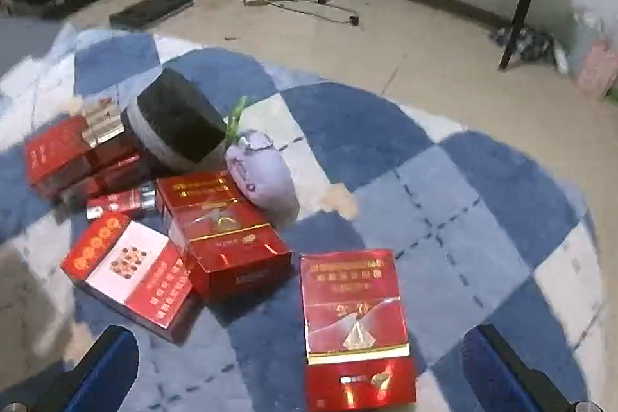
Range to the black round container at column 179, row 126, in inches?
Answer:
10.4 in
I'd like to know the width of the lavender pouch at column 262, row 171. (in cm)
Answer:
3.4 cm
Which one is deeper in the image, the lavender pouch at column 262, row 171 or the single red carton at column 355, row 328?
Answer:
the lavender pouch
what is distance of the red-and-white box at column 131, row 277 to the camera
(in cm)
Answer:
23.0 cm
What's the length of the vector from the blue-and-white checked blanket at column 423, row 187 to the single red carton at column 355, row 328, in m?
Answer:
0.132 m
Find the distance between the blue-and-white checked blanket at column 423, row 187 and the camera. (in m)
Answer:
0.289 m
